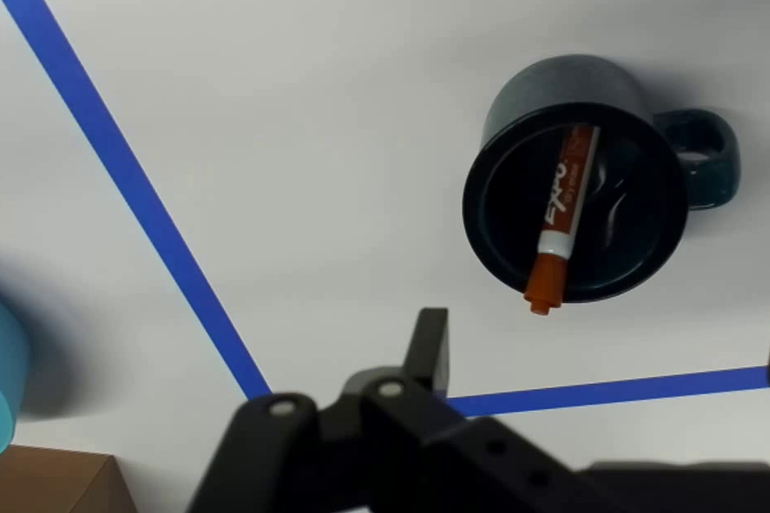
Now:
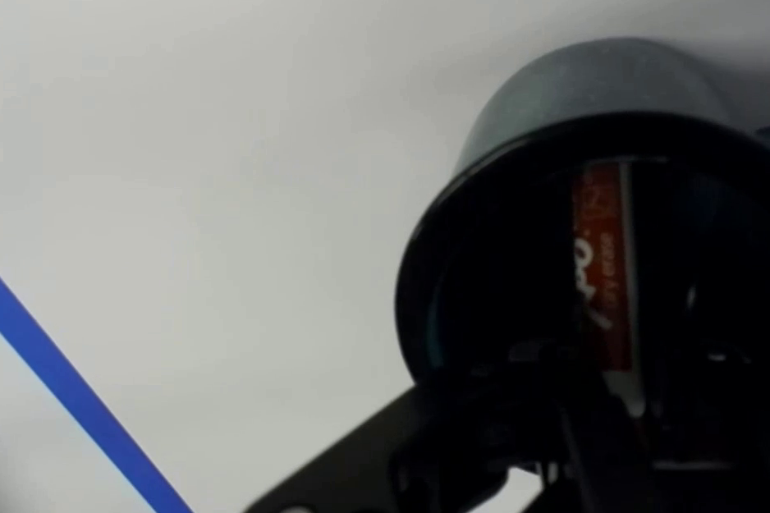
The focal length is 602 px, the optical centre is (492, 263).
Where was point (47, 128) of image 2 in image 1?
[211, 84]
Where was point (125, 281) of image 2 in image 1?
[244, 190]
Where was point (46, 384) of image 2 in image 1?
[167, 265]
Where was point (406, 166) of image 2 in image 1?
[448, 122]
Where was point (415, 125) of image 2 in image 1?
[456, 97]
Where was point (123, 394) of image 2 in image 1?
[225, 274]
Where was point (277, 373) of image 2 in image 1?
[341, 261]
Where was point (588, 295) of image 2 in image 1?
[557, 192]
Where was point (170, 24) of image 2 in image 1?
[309, 24]
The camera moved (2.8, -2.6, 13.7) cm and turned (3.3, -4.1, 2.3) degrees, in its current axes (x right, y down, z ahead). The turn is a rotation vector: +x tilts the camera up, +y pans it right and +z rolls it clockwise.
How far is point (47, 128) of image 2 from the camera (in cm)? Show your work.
In image 1: (211, 84)
Lens distortion: small
Corrected for the turn = (211, 84) rotated by (-3.3, 4.1, -2.3) degrees = (260, 136)
Parallax in x = 260 - 47 = 213 px
Pixels from centre = 260 - 492 = -232 px
Depth = (focal length * move right - pixels from centre * move ahead) / parallax = (602 * 2.8 - (-232) * 13.7) / 213 = (1685.6 - (-3178.4)) / 213 = 4864 / 213 = 22.8 cm
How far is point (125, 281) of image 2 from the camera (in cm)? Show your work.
In image 1: (244, 190)
Lens distortion: small
Corrected for the turn = (244, 190) rotated by (-3.3, 4.1, -2.3) degrees = (292, 235)
Parallax in x = 292 - 125 = 167 px
Pixels from centre = 292 - 492 = -200 px
Depth = (focal length * move right - pixels from centre * move ahead) / parallax = (602 * 2.8 - (-200) * 13.7) / 167 = (1685.6 - (-2740)) / 167 = 4425.6 / 167 = 26.5 cm
